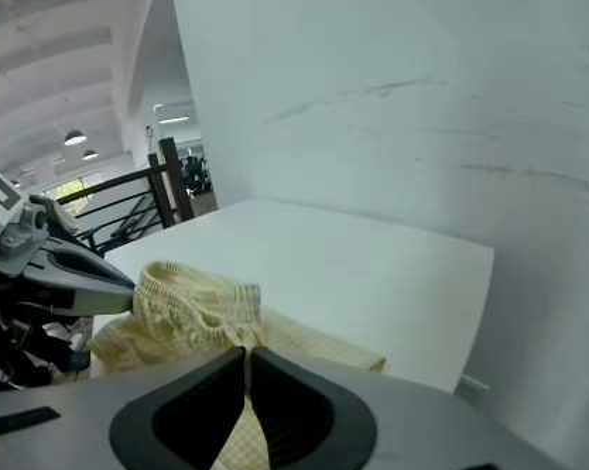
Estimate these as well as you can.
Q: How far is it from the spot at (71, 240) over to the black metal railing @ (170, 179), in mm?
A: ~1290 mm.
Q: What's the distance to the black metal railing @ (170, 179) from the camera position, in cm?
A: ~207.1 cm.
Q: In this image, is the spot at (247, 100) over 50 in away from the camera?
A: No.
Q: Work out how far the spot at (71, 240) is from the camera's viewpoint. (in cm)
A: ~97.0 cm.
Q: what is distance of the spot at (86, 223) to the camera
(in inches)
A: ~61.6 in.
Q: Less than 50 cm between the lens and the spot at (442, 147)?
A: Yes.
